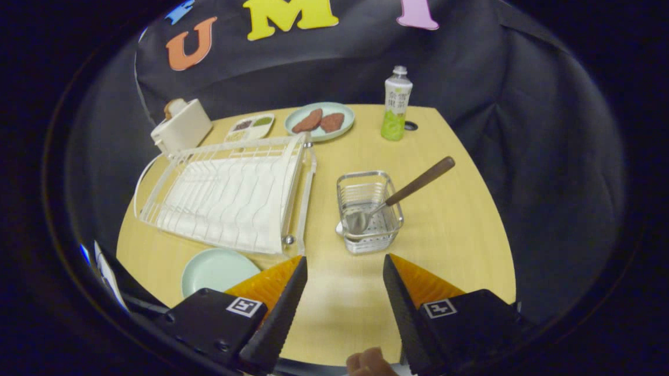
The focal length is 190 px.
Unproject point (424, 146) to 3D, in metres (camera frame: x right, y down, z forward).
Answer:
(0.236, -0.127, 0.447)

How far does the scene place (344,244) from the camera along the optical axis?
0.278 metres

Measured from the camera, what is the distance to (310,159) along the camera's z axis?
0.421 m

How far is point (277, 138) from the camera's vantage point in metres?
0.369

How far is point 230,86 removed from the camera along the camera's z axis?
578mm

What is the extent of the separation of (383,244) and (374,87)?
0.656m

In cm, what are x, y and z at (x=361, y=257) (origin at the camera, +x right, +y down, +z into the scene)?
(3.8, 11.8, 26.1)

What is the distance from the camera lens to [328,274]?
0.245 meters

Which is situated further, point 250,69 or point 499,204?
point 499,204

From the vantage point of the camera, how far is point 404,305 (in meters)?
0.072

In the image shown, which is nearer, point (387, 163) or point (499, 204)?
point (387, 163)

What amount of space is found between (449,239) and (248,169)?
44.9 cm

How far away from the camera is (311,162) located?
0.414m

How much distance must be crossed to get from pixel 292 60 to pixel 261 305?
761 millimetres

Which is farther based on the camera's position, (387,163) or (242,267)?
(387,163)

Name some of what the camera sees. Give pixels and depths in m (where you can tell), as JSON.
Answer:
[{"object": "small divided tray", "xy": [250, 126], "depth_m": 0.549}, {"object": "spoon", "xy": [399, 195], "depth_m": 0.200}, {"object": "white wire dish rack", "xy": [227, 201]}, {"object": "small wire basket", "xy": [370, 212]}, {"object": "pale green plate", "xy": [212, 269], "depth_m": 0.245}, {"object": "wooden table", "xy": [455, 227], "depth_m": 0.280}]

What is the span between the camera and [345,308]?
205 mm

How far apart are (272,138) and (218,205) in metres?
0.199
